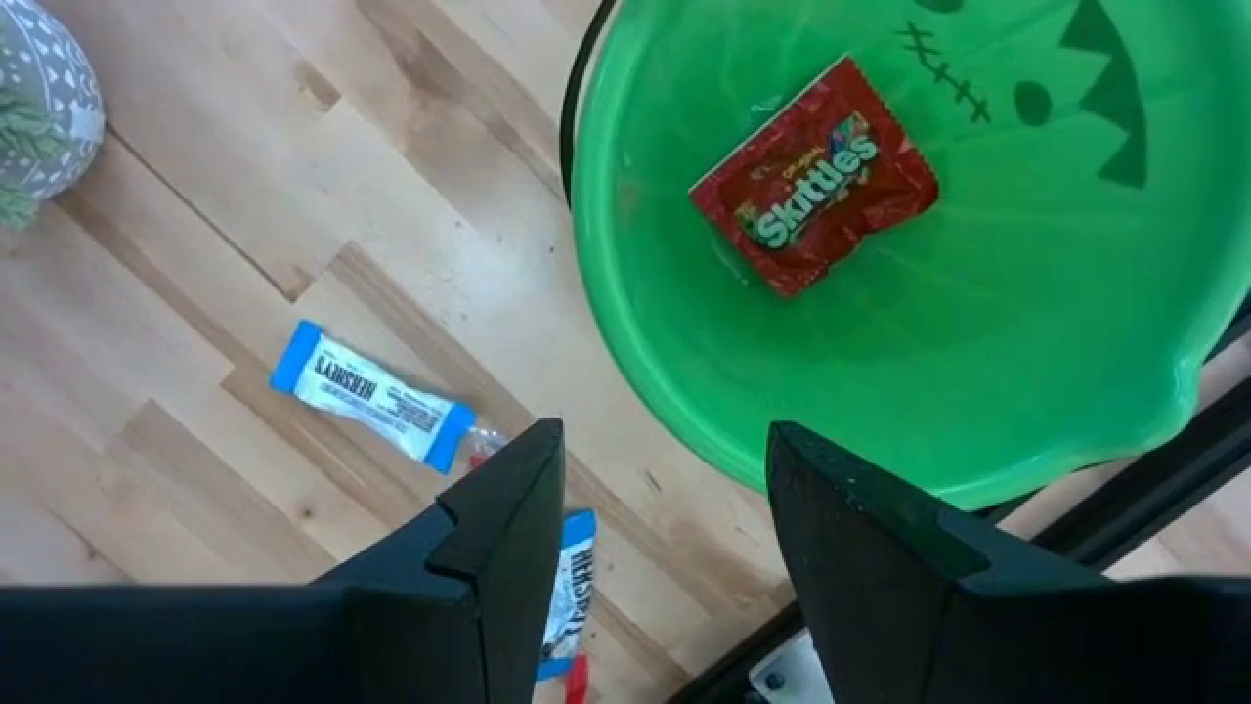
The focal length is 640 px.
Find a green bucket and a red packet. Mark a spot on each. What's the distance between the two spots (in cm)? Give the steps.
Green bucket: at (988, 354), depth: about 21.1 cm
Red packet: at (823, 182), depth: about 26.4 cm
Gap across the image: about 8.0 cm
Depth gap = 26.4 - 21.1 = 5.3 cm
Distance = sqrt(gap across the image^2 + depth gap^2) = sqrt(8.0^2 + 5.3^2) = 9.6 cm
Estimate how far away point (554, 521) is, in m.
0.091
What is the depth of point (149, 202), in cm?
28.9
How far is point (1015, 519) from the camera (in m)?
0.312
